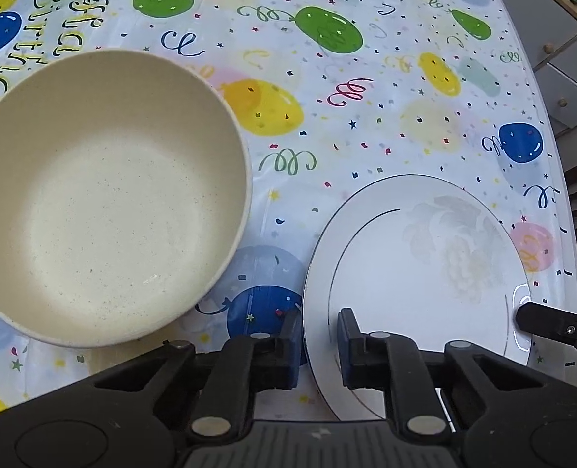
**Question:** How far into the scene is the point at (x=101, y=39), counting from the camera?
**Answer:** 179 mm

**Question:** Who's closer to the camera, the point at (x=459, y=163) or the point at (x=174, y=58)?
**Answer:** the point at (x=174, y=58)

**Question:** So how far away from us is the point at (x=221, y=218) in this picture?
**Answer:** 149 mm

